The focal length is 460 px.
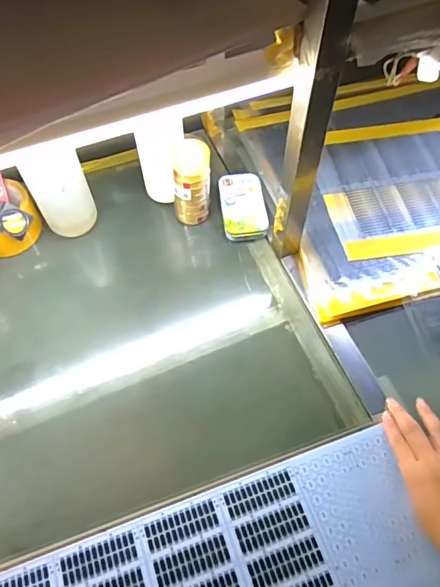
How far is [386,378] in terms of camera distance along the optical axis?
0.571m

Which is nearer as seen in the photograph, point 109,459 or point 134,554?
point 134,554

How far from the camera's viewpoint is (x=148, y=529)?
1.563ft

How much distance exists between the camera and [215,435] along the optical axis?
21.13 inches

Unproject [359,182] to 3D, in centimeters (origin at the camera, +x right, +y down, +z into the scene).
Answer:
(21.7, -17.2, 71.2)

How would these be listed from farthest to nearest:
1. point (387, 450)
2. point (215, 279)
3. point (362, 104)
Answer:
1. point (362, 104)
2. point (215, 279)
3. point (387, 450)

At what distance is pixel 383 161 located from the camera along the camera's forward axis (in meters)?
0.735

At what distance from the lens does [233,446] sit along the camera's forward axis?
53.4 centimetres

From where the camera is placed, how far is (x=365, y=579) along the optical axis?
0.456 m

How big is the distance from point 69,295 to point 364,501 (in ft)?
1.564

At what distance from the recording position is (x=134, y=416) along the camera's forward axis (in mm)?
534

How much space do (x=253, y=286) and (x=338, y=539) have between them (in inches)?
12.51

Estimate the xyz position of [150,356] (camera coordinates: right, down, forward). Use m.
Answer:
(-0.090, 0.080, 0.589)

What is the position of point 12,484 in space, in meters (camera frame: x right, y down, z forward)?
(-0.228, 0.209, 0.502)

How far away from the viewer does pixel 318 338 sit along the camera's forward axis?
58.9 centimetres

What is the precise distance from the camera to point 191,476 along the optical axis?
0.519m

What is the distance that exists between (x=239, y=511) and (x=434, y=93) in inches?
29.52

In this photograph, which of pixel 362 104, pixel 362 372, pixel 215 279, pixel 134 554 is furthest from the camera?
pixel 362 104

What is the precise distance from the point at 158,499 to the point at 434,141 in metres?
0.685

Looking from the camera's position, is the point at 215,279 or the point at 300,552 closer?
the point at 300,552

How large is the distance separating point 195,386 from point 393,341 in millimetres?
260

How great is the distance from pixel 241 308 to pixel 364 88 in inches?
14.30
